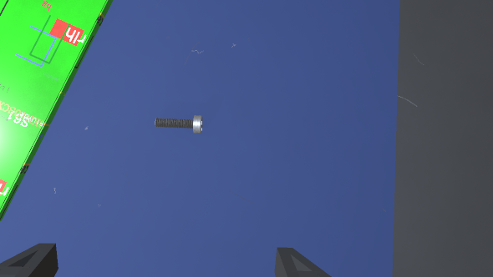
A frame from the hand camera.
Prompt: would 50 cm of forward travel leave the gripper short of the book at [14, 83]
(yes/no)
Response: No

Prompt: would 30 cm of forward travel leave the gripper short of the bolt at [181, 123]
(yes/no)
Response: No

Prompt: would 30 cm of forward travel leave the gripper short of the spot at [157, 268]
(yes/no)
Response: No

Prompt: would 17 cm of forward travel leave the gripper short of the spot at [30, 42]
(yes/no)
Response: Yes

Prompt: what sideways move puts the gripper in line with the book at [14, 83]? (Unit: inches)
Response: Left by 6.1 in

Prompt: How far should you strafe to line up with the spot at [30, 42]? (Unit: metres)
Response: Left by 0.143 m

